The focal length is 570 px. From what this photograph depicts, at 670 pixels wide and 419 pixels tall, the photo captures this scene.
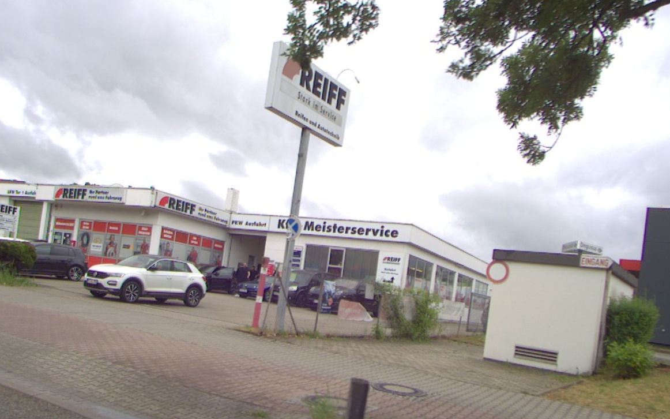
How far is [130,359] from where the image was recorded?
7.83 m

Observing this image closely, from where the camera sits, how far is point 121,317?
12.6 meters

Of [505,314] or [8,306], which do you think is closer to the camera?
[8,306]

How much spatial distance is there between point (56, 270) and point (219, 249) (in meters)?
12.6

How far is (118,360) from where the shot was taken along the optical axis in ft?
25.2

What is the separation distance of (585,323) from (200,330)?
8820 mm

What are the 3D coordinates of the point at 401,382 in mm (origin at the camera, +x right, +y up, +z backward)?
(1049, -2664, -8971)

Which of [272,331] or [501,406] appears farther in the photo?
[272,331]

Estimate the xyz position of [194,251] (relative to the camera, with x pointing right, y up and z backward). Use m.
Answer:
(-8.10, -2.27, -32.12)

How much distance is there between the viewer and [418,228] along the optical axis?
29.7 metres

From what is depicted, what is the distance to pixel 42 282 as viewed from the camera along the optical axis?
2115 cm

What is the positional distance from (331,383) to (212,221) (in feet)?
83.1

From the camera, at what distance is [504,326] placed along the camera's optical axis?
47.3 ft

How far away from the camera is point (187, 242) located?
31676mm

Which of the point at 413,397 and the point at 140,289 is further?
the point at 140,289

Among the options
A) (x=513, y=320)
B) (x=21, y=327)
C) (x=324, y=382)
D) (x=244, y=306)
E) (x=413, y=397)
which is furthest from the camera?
(x=244, y=306)

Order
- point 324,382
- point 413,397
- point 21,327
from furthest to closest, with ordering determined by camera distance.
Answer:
point 21,327 > point 324,382 > point 413,397

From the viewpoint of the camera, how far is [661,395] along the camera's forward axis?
10.1 m

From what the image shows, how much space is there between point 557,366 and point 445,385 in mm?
5338

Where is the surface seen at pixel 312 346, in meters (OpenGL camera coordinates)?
(-0.49, -2.82, -11.98)

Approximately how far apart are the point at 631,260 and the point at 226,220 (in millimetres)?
20968

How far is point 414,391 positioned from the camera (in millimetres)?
8189

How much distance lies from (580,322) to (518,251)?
7.14 feet
